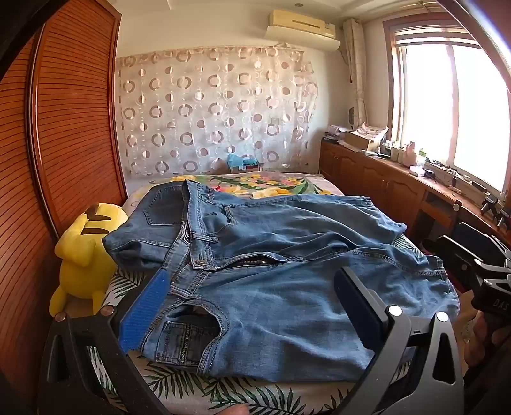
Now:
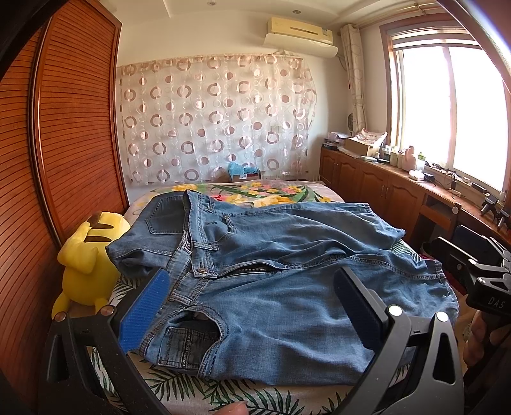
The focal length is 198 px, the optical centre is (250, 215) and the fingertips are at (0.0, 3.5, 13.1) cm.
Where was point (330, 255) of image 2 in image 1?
[332, 248]
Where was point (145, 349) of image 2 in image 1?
[143, 345]
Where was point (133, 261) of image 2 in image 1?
[130, 253]
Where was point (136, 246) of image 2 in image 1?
[133, 238]
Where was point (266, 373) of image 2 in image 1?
[268, 370]
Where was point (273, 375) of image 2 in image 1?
[275, 372]
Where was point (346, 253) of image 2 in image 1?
[348, 246]
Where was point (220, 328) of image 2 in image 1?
[220, 323]
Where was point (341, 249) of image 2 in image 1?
[343, 242]
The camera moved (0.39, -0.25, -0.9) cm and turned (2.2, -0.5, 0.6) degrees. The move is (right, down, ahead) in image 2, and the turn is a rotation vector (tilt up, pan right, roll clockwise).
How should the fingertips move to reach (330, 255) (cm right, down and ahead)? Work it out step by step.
In image 1: (332, 248)
Lens distortion: small
Corrected for the turn = (332, 248) rotated by (-2.2, 0.5, -0.6) degrees = (335, 255)
Disparity in x = 335 − 330 = 5 px, too small to triangulate
Estimated depth ≈ 31.5 cm
Right of the camera ≈ 13.8 cm
Down from the camera ≈ 6.8 cm
From the fingertips = (right, down, depth) − fingertips = (13.8, 6.8, 31.5) − (0.0, 3.5, 13.1) = (13.8, 3.3, 18.4) cm
Would closing now pinch that exact spot? no
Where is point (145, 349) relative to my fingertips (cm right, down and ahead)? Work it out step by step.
In image 1: (143, 345)
Lens distortion: too large to triangulate
Estimated depth ≈ 16.9 cm
Right of the camera ≈ -12.4 cm
Down from the camera ≈ 15.9 cm
From the fingertips = (right, down, depth) − fingertips = (-12.4, 15.9, 16.9) − (0.0, 3.5, 13.1) = (-12.4, 12.4, 3.8) cm
Would closing now pinch that exact spot? no
